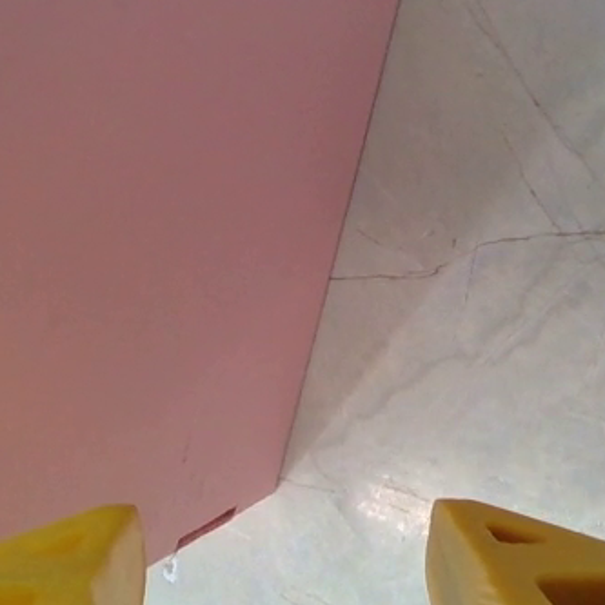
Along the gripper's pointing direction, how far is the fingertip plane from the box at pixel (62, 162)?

Close to 24mm.

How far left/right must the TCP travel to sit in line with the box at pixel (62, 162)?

It's 30mm to the left.

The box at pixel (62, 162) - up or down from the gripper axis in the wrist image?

Up, toward the box at pixel (62, 162).

